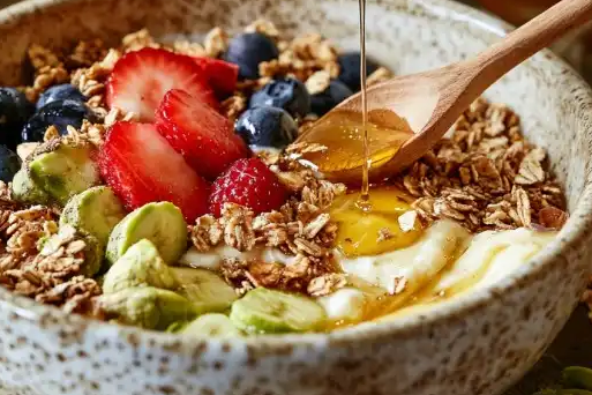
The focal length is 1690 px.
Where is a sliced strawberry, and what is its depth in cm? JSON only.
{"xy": [154, 81], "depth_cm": 40.6}
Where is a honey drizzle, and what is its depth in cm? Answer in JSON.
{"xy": [365, 96], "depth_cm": 39.2}
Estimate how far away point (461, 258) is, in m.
0.360
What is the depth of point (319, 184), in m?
0.382
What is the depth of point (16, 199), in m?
0.377
